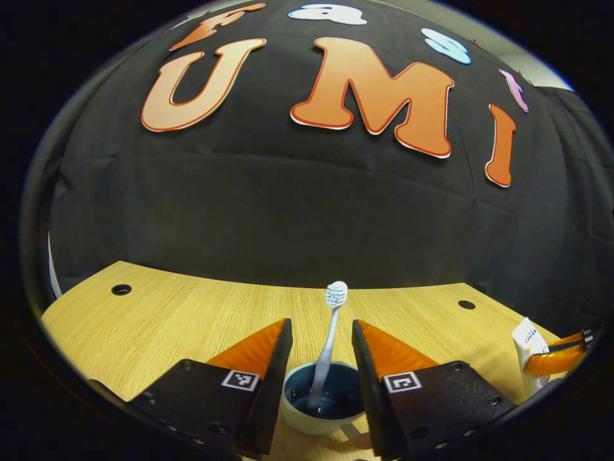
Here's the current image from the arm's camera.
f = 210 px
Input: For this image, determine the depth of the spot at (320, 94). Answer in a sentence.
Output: From the look of it, the spot at (320, 94) is 33.0 centimeters from the camera.
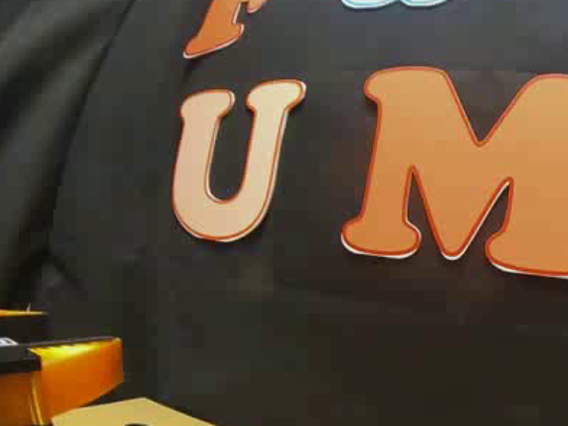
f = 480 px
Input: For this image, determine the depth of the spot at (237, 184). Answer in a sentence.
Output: From the look of it, the spot at (237, 184) is 74.4 centimeters from the camera.
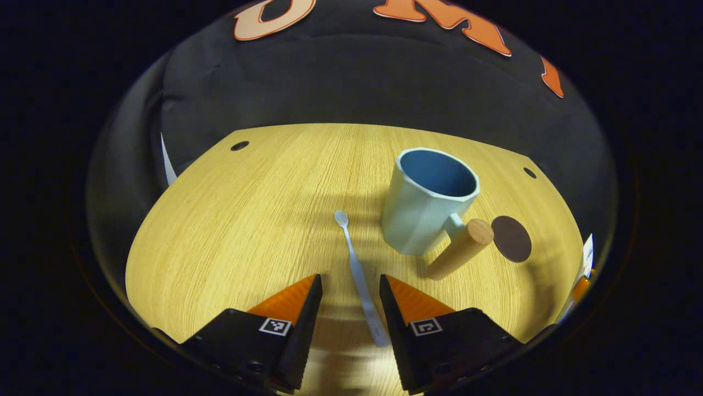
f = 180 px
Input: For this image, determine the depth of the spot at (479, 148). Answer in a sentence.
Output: From the look of it, the spot at (479, 148) is 38.2 centimeters from the camera.
